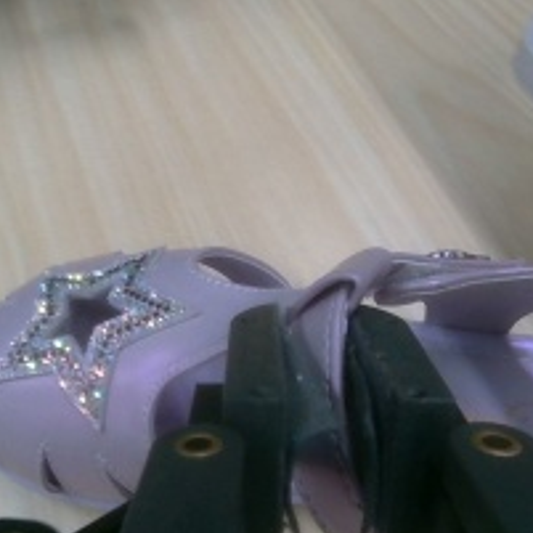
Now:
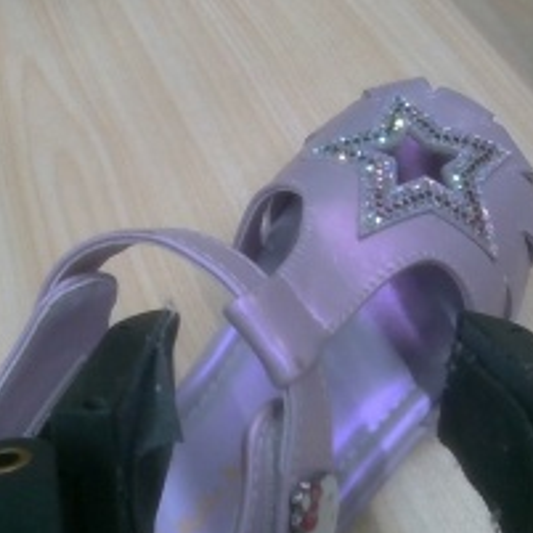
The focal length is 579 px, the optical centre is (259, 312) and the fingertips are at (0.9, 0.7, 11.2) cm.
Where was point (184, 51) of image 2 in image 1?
[113, 153]
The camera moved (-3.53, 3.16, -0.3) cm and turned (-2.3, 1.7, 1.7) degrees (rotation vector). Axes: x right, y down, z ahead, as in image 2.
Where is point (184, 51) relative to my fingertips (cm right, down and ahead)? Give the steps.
Match in image 1: (113, 153)
Lens distortion: small
With the camera's turn undone = (113, 153) rotated by (2.3, -1.7, -1.7) degrees = (88, 131)
Disparity in x = 88 - 184 = -96 px
Pixels from centre = 88 - 259 = -171 px
Depth = (focal length * move right - pixels from centre * move ahead) / disparity = (579 * (-3.53) - (-171) * (-0.3)) / (-96) = (-2043.87 - 51.3) / (-96) = -2095.17 / (-96) = 21.8 cm
Right of the camera = (x - centre x) * depth / focal length = (184 - 259) * 21.8 / 579 = -2.8 cm
Down from the camera = (y - centre y) * depth / focal length = (51 - 312) * 21.8 / 579 = -9.8 cm
Offset = (right, down, depth) - fingertips = (-2.8, -9.8, 21.8) - (0.9, 0.7, 11.2) = (-3.7, -10.5, 10.6) cm
Between the fingers? no
